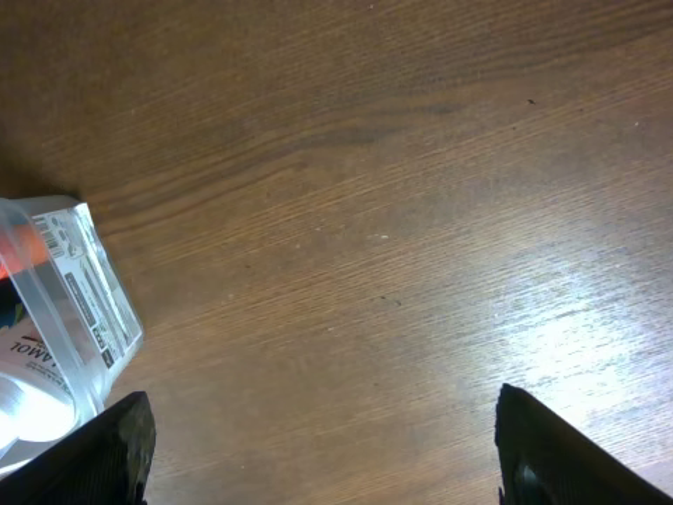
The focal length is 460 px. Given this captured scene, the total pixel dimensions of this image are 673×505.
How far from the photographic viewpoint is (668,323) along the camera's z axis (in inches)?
12.60

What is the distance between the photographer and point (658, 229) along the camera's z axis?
1.000 feet

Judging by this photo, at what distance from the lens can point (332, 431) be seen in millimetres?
327

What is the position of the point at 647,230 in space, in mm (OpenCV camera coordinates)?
(200, -14, 305)

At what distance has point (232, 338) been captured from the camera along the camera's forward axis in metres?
0.307

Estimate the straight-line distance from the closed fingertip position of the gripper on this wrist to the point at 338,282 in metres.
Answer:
0.208

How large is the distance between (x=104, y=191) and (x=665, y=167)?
35.4 centimetres

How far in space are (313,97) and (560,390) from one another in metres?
0.261

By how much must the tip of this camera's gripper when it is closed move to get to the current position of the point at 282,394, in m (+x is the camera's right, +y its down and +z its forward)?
(-0.032, 0.066, 0.224)

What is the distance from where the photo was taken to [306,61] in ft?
0.888

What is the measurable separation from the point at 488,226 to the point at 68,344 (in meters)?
0.250

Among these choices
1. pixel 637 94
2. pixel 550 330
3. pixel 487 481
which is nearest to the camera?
pixel 637 94

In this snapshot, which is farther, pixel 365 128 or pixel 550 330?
pixel 550 330

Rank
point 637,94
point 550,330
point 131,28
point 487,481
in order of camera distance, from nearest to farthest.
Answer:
point 131,28
point 637,94
point 550,330
point 487,481

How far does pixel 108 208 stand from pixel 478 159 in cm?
23.7

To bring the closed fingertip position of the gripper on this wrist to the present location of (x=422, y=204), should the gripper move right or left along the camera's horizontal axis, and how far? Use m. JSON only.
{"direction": "right", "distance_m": 0.061}

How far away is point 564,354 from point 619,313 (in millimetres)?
44

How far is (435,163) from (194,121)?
15.2 cm

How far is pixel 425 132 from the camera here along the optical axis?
283 mm

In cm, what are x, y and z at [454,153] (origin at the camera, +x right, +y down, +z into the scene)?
(7.3, -6.1, 28.7)

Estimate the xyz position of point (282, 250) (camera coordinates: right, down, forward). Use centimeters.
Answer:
(-3.6, -0.1, 29.5)

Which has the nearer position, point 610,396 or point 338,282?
point 338,282

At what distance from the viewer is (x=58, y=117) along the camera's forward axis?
0.269 meters

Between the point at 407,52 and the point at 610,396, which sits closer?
the point at 407,52

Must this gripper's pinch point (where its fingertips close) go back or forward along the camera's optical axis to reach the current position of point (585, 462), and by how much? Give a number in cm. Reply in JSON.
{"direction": "back", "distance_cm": 2.9}

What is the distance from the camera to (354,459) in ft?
1.092

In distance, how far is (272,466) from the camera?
0.331 metres
